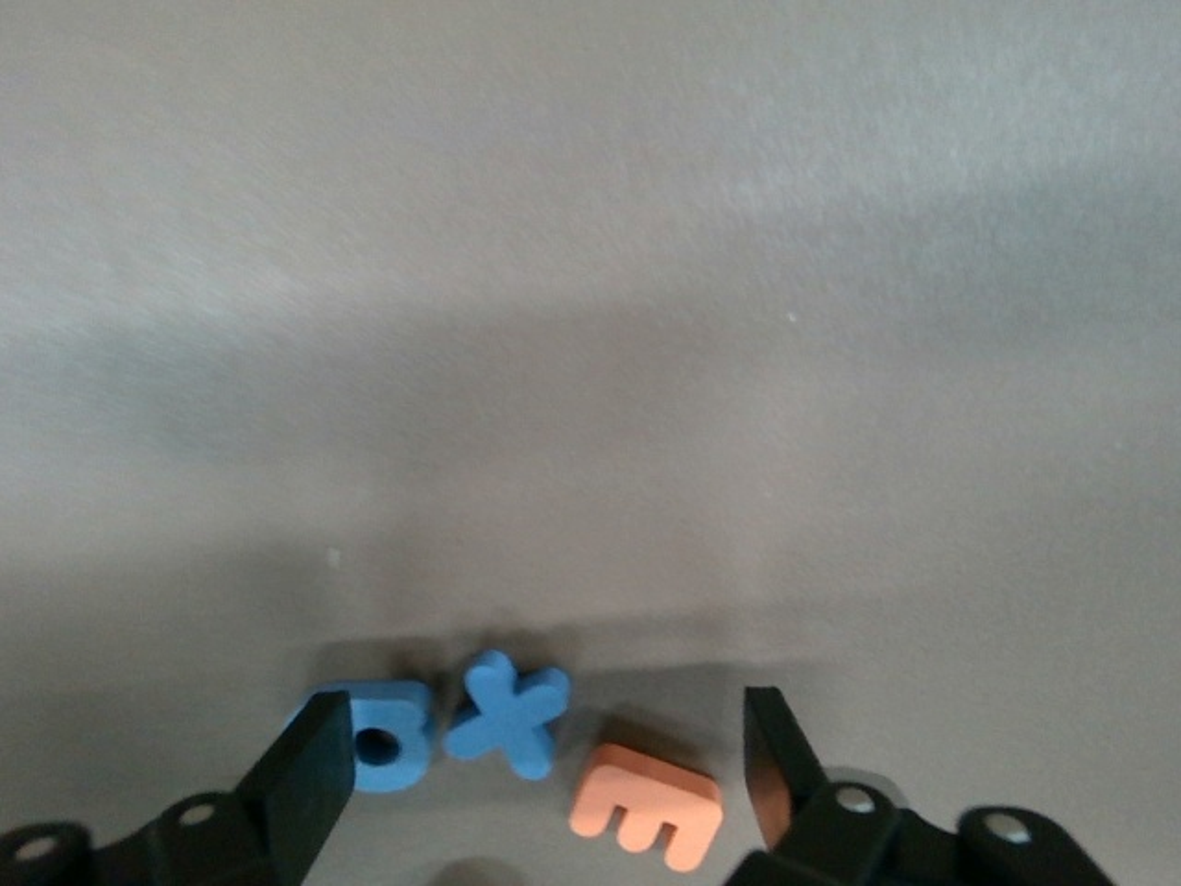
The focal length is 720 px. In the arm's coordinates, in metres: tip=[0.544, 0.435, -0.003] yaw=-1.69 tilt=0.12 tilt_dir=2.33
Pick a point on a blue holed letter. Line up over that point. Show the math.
Blue holed letter: pixel (377, 739)
Spot straight below the gripper: (547, 706)
Offset right in the image ≈ -0.039 m
Offset up in the image ≈ -0.006 m
Image right, in the arm's axes = (cos(yaw), sin(yaw)) = (cos(-1.69), sin(-1.69)) = (-0.119, -0.993)
Image up, in the arm's axes = (-sin(yaw), cos(yaw)) = (0.993, -0.119)
Move = offset right × image right + offset up × image up = -0.039 × (-0.119, -0.993) + (-0.006) × (0.993, -0.119) = (-0.001, 0.039) m
New position = tip + move = (0.544, 0.435) + (-0.001, 0.039) = (0.543, 0.474) m
Length of the move = √((-0.001)² + 0.039²) = 0.039 m
Lined up to begin with (within 0.02 m)? 0.039 ≥ 0.02, so no
